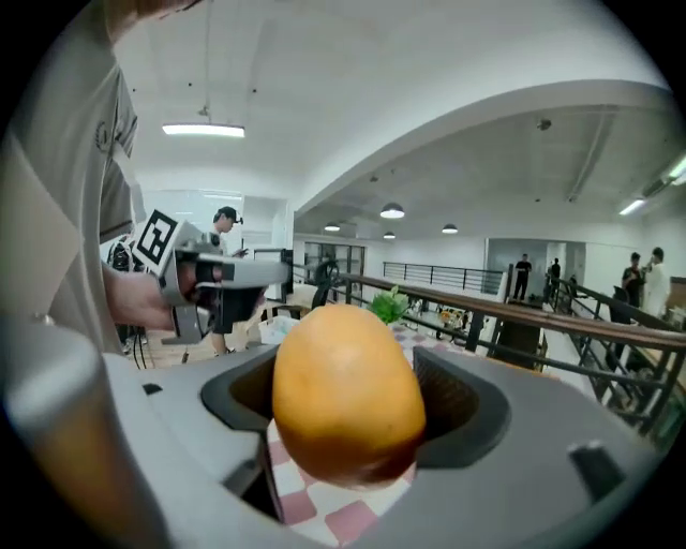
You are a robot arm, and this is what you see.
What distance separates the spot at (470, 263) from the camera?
5.16m
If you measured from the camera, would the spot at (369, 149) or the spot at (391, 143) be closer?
the spot at (391, 143)
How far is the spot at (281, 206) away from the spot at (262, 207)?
0.43m
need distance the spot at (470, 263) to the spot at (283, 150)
6.71m
